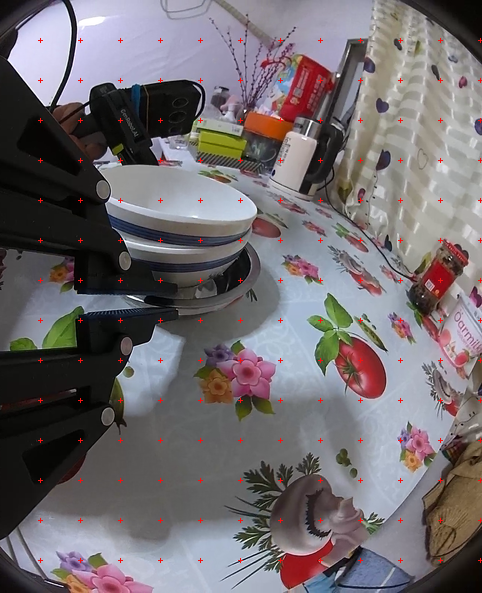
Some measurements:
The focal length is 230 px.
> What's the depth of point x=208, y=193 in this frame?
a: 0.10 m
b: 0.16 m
b
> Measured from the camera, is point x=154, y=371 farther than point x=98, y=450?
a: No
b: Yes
b
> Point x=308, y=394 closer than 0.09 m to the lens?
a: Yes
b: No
b
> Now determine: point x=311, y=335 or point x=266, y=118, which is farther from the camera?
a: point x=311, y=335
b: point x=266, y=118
b
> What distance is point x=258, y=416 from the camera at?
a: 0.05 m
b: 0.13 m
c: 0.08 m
b
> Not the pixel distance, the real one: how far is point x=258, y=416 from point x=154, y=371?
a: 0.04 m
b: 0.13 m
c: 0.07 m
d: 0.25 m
c
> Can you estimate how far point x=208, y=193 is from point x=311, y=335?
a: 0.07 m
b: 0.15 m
b
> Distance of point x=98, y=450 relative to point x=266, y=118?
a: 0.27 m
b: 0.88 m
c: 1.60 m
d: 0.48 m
b
